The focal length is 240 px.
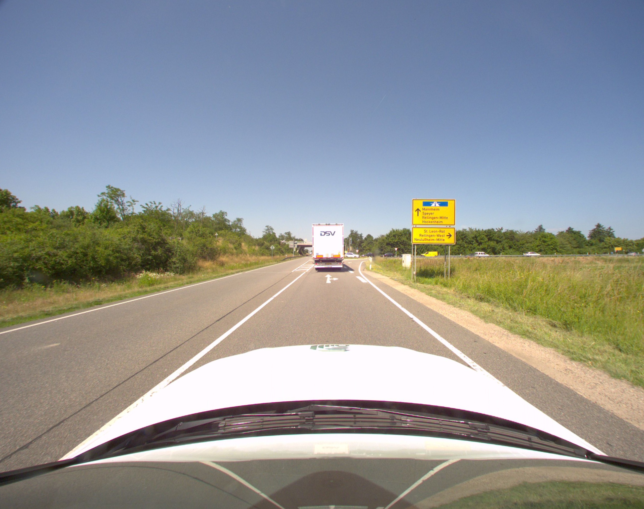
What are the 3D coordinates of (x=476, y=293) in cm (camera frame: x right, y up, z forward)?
(526, -141, 846)

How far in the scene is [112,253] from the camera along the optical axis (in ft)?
44.6

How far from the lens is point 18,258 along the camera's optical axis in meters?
9.80

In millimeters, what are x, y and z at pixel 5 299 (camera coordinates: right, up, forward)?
(-11129, -1594, 8349)

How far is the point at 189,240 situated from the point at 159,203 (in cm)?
2369

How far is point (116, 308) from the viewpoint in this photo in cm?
708

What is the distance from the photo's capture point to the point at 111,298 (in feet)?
27.9

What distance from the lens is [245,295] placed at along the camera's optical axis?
891cm

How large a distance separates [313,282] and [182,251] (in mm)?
12908

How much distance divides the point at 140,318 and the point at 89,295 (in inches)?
227

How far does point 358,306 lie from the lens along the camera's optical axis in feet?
22.6

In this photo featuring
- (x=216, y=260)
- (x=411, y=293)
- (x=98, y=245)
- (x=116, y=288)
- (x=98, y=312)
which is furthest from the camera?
(x=216, y=260)

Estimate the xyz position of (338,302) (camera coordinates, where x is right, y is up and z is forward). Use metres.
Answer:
(0.36, -1.52, 7.50)

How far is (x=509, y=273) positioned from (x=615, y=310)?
4189mm

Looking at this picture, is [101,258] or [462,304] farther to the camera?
[101,258]

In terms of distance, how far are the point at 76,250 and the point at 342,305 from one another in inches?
530

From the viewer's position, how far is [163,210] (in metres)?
47.4

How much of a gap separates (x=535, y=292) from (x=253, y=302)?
889cm

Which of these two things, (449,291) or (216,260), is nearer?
(449,291)

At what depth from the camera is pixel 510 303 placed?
7.12 meters

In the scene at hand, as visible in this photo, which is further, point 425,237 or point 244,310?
point 425,237

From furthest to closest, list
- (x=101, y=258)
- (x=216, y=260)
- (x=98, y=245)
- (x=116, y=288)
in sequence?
(x=216, y=260), (x=98, y=245), (x=101, y=258), (x=116, y=288)

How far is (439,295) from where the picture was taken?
874cm
